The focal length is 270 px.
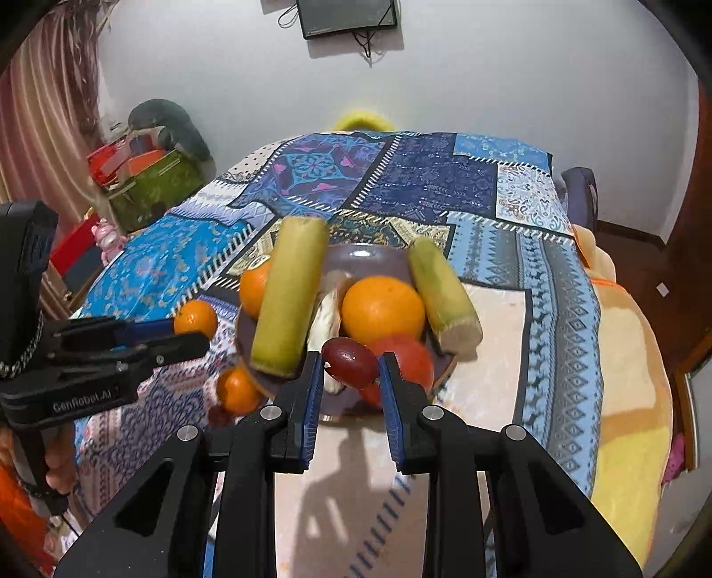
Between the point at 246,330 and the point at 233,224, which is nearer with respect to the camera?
the point at 246,330

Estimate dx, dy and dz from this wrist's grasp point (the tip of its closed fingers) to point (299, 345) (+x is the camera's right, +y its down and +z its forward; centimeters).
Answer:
(-3.3, -0.3, 4.9)

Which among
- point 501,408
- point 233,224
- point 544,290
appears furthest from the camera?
point 233,224

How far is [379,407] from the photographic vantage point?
0.529 feet

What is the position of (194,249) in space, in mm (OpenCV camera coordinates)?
(-210, -62, 335)

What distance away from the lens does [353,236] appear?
0.34 metres

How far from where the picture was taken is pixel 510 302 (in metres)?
0.22

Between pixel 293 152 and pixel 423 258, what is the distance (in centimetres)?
37.3

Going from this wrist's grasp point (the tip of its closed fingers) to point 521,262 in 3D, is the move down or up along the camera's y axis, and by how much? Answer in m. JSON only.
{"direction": "up", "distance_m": 0.072}

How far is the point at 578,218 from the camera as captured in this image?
848mm

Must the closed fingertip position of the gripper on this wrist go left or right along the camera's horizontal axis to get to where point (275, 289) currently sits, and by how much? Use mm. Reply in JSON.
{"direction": "left", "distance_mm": 48}

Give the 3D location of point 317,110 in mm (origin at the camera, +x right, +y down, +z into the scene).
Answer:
(-136, -855, 1066)

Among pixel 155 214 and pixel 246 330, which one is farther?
pixel 155 214

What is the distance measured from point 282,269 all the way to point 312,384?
0.320ft

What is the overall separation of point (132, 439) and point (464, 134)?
67.1 centimetres

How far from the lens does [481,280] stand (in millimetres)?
253

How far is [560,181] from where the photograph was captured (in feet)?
1.48

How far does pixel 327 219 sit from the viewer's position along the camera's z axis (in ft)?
1.22

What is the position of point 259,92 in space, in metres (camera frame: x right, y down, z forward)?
(-0.426, -0.981, 1.018)

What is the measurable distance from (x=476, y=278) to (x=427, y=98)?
1.09 meters

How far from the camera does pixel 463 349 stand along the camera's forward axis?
0.600 feet

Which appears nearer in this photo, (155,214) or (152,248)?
(152,248)

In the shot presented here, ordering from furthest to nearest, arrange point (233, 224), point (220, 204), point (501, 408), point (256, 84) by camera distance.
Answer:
1. point (256, 84)
2. point (220, 204)
3. point (233, 224)
4. point (501, 408)

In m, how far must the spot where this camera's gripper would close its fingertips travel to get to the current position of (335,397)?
0.07

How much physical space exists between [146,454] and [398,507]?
0.680ft

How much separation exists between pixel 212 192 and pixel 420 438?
0.53 meters

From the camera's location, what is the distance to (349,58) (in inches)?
33.64
